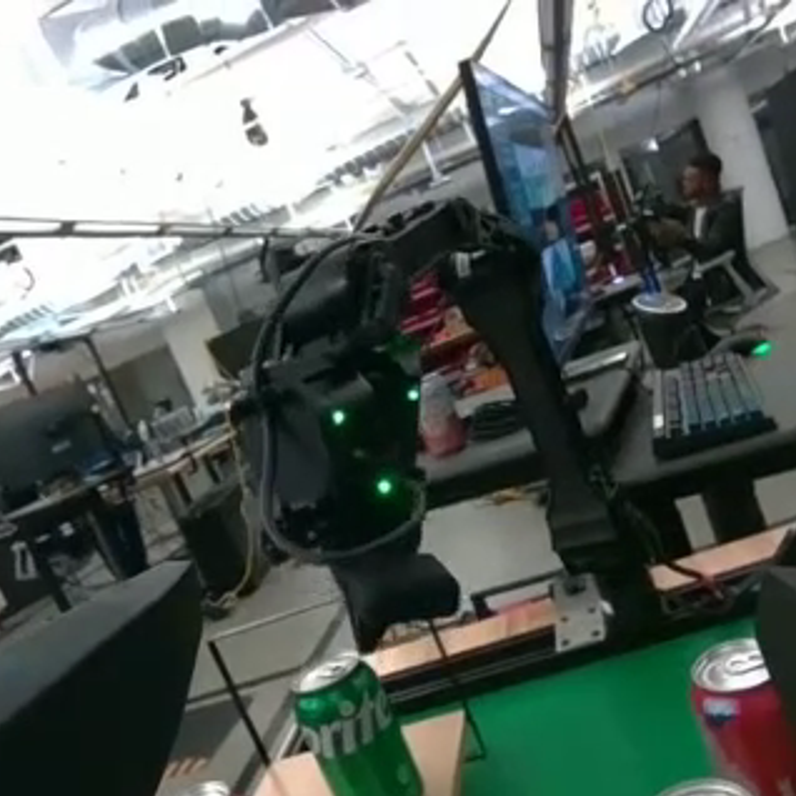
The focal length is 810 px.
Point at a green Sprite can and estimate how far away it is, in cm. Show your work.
Pixel: (341, 702)
Endpoints: (317, 760), (399, 723)
Size in pixels = √((399 − 317)² + (760 − 723)²) = 90 px
True size ≈ 6.6 cm
Depth = focal length × true size ÷ size in pixels = 810 × 6.6 ÷ 90 = 59.4 cm
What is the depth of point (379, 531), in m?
0.516
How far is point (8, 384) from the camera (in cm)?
509.2
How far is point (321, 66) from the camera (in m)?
4.678
